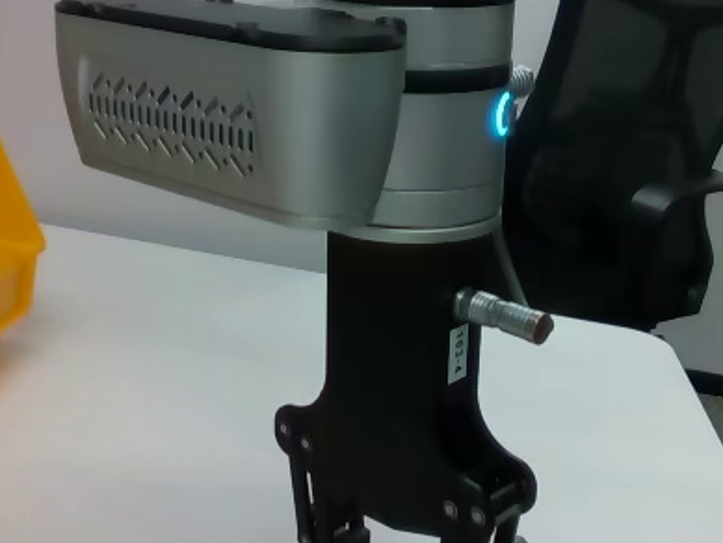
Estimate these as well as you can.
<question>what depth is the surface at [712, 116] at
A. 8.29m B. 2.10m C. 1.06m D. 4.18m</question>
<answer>B</answer>
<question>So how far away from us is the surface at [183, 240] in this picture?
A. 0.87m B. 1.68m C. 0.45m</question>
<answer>A</answer>
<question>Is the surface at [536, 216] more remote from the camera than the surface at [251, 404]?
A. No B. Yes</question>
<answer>B</answer>
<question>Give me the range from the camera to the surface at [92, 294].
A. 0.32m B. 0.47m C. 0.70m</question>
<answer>C</answer>
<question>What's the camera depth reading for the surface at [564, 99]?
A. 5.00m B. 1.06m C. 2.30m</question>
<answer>C</answer>
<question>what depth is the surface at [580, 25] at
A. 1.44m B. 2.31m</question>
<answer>B</answer>
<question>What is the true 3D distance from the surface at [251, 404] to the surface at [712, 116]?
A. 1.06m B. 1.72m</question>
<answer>B</answer>
